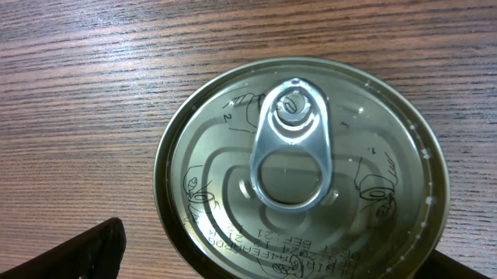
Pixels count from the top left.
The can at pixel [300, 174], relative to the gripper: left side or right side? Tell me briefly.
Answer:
From the hand's current position, the can at pixel [300, 174] is to the right.
